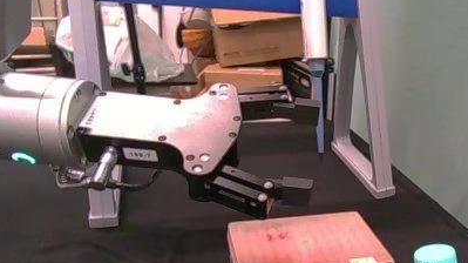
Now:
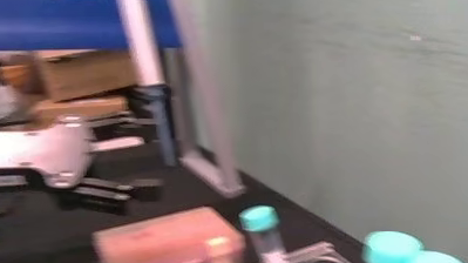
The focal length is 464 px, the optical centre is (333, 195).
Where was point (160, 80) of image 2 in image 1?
[322, 53]
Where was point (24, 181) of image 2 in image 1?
[158, 158]
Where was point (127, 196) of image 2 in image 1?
[268, 197]
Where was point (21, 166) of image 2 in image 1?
[158, 140]
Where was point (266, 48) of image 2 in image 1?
[437, 31]
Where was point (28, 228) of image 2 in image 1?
[169, 197]
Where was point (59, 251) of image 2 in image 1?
[192, 230]
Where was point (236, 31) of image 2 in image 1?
[406, 9]
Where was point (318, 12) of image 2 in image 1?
out of view
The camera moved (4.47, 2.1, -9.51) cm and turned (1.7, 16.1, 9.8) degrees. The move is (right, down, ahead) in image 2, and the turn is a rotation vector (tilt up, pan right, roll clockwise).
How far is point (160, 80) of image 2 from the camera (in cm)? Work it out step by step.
Match in image 1: (322, 53)
Lens distortion: small
Without the rotation = (322, 53) rotated by (-1.7, -16.1, -9.8) degrees = (164, 76)
Shift in x = 164 − 160 = 4 px, too small to triangulate
Depth ≈ 54.7 cm
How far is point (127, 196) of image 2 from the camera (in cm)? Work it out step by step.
Match in image 1: (268, 197)
Lens distortion: small
Without the rotation = (268, 197) rotated by (-1.7, -16.1, -9.8) degrees = (129, 235)
Shift in y = 235 − 196 = 39 px
Pixels from centre = 235 − 195 = 40 px
Depth = (focal length × move down − pixels from centre × move ahead) / shift = (464 × 2.1 − 40 × (-9.51)) / 39 = (974.4 − (-380.4)) / 39 = 1354.8 / 39 = 34.7 cm
